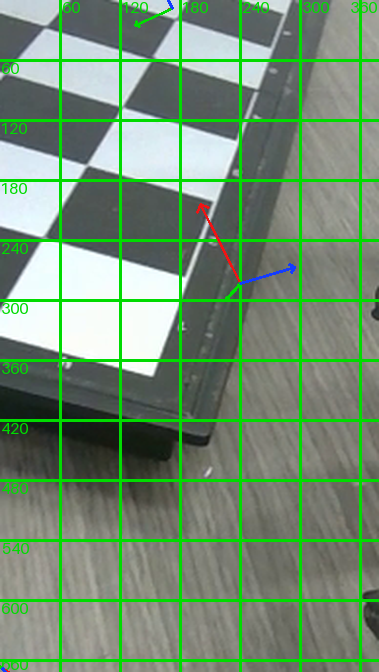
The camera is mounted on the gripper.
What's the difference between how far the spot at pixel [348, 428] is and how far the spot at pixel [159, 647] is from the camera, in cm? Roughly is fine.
5

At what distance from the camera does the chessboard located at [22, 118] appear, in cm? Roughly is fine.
25

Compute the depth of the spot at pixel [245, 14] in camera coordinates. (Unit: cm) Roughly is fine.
34

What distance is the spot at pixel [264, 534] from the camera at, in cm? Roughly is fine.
18

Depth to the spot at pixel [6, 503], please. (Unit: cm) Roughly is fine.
18

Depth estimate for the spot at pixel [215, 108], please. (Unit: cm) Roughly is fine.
27

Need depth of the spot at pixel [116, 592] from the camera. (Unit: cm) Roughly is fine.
16

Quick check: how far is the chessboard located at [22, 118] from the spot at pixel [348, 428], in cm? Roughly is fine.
13

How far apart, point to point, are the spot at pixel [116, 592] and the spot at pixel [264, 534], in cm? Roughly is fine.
4

